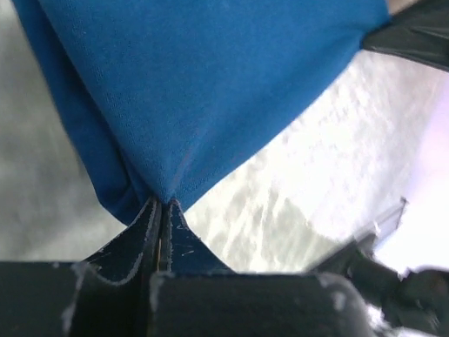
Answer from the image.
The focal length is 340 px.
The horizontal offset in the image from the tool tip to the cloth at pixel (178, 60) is 5 mm right.
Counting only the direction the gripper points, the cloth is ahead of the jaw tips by 73 mm.
